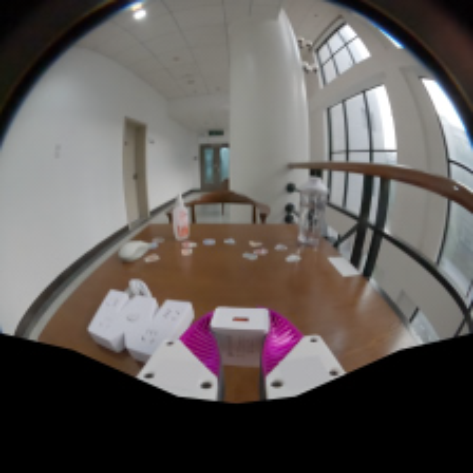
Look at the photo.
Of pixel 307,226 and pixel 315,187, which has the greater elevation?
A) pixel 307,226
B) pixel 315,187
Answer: B)
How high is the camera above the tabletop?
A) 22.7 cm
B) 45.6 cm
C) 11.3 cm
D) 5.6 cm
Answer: A)
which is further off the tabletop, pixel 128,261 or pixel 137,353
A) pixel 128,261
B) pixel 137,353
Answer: B)
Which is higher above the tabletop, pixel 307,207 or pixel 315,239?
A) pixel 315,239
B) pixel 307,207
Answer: B)
